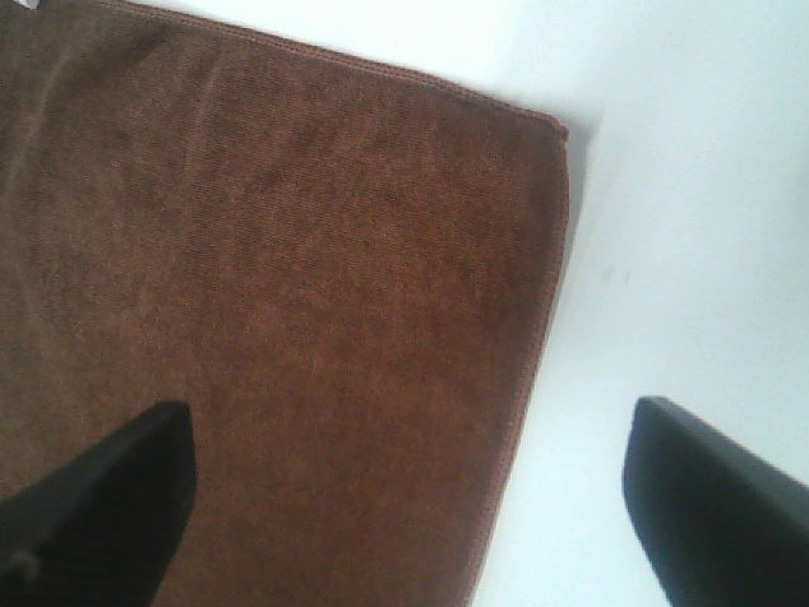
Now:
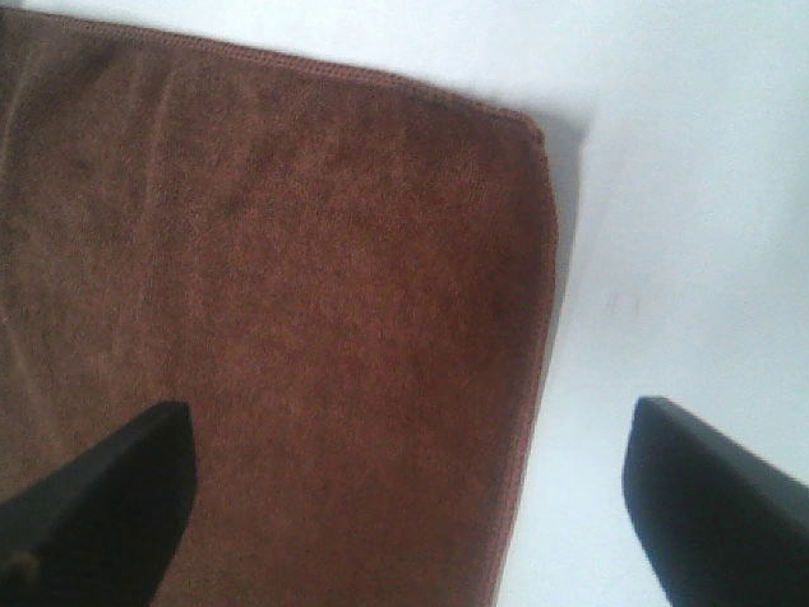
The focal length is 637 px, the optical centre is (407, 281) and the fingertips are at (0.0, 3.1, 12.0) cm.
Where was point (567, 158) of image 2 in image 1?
[576, 154]
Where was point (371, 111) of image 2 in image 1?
[408, 105]
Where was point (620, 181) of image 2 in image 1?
[620, 175]
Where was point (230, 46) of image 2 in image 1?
[280, 39]
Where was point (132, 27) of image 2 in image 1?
[184, 14]
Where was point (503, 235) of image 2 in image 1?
[520, 216]
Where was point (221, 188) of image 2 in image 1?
[260, 163]
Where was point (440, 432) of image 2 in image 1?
[452, 384]
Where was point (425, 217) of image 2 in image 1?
[450, 198]
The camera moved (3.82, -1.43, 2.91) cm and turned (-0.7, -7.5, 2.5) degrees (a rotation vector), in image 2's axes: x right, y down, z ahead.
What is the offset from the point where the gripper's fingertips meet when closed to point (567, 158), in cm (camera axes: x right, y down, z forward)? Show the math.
Same point in image 1: (576, 154)
Lens distortion: small
With the camera's turn undone = (576, 154) rotated by (0.7, 7.5, -2.5) degrees = (663, 131)
Parallax in x = 663 - 567 = 96 px
Pixels from centre = 663 - 407 = 256 px
Depth = (focal length * move right - pixels from centre * move ahead) / parallax = (637 * 3.82 - 256 * 2.91) / 96 = (2433.34 - 744.96) / 96 = 1688.38 / 96 = 17.6 cm
Right of the camera = (x - centre x) * depth / focal length = (567 - 407) * 17.6 / 637 = 4.4 cm
Down from the camera = (y - centre y) * depth / focal length = (158 - 281) * 17.6 / 637 = -3.4 cm
From the fingertips = (right, down, depth) - fingertips = (4.4, -3.4, 17.6) - (0.0, 3.1, 12.0) = (4.4, -6.5, 5.6) cm
Between the fingers? no
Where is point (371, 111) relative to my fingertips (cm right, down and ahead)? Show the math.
Same point in image 1: (408, 105)
Lens distortion: small
With the camera's turn undone = (408, 105) rotated by (0.7, 7.5, -2.5) degrees = (484, 93)
Parallax in x = 484 - 371 = 113 px
Pixels from centre = 484 - 407 = 77 px
Depth = (focal length * move right - pixels from centre * move ahead) / parallax = (637 * 3.82 - 77 * 2.91) / 113 = (2433.34 - 224.07) / 113 = 2209.27 / 113 = 19.6 cm
Right of the camera = (x - centre x) * depth / focal length = (371 - 407) * 19.6 / 637 = -1.1 cm
Down from the camera = (y - centre y) * depth / focal length = (111 - 281) * 19.6 / 637 = -5.2 cm
From the fingertips = (right, down, depth) - fingertips = (-1.1, -5.2, 19.6) - (0.0, 3.1, 12.0) = (-1.1, -8.3, 7.6) cm
Between the fingers? no
